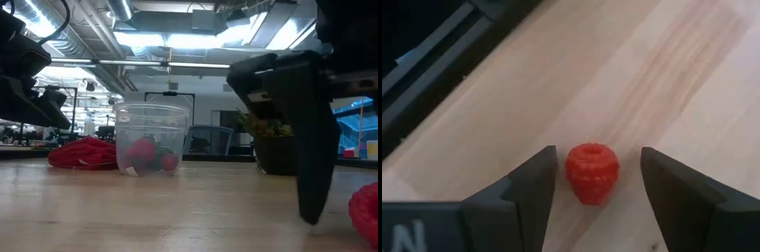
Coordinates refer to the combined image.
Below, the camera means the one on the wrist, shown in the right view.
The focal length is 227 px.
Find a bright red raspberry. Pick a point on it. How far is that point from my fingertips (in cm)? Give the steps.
Where the fingertips would meet: pixel (599, 163), depth ≈ 10.9 cm
Bright red raspberry: pixel (593, 172), depth ≈ 9.5 cm
Forward = object depth − fingertip depth = 9.5 − 10.9 = -1.4 cm
Right of the fingertips ≈ -0.4 cm
Down from the fingertips ≈ 0.1 cm
Total distance = √(forward² + right² + down²) = √((-1.4)² + (-0.4)² + 0.1²) = 1.5 cm
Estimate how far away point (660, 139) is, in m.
0.12
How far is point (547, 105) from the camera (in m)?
0.12
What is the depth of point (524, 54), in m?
0.12
